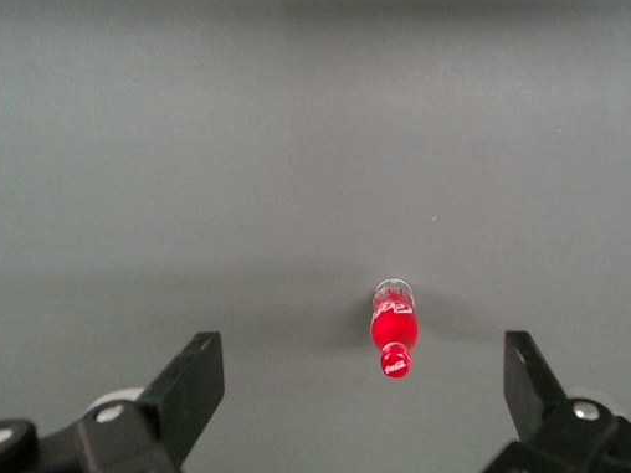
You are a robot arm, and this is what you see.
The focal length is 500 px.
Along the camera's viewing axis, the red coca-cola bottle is 531 mm out.
